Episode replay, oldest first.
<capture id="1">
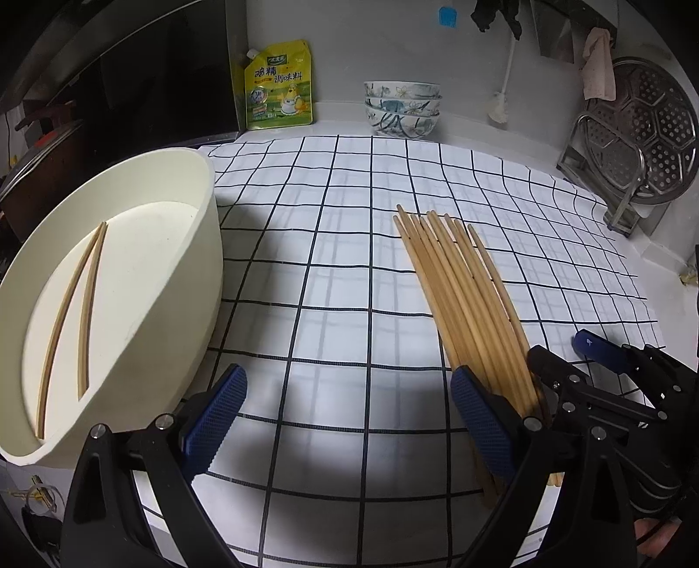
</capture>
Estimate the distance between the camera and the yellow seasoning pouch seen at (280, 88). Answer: 14.3 inches
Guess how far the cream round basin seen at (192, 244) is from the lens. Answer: 4.0 inches
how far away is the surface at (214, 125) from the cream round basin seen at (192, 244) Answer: 16.9 inches
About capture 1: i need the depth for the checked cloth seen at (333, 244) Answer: 8.5 inches
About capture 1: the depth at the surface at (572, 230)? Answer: 10.2 inches
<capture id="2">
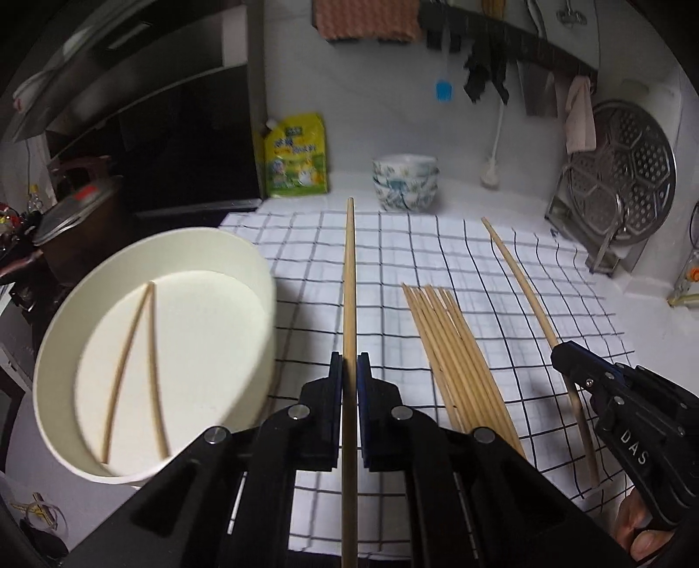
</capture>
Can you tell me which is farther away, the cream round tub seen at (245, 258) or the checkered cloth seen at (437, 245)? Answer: the checkered cloth
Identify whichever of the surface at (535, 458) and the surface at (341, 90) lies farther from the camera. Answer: the surface at (341, 90)
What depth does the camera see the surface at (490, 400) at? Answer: 8.2 inches
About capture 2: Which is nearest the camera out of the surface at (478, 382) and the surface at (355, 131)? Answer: the surface at (478, 382)
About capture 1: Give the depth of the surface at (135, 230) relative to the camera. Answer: 7.7 inches
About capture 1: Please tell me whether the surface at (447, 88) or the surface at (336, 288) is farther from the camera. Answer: the surface at (447, 88)
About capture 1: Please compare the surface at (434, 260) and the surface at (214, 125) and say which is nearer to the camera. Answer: the surface at (434, 260)
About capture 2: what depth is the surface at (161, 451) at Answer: 5.7 inches
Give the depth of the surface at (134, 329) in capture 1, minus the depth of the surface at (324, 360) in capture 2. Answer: -6.9 inches
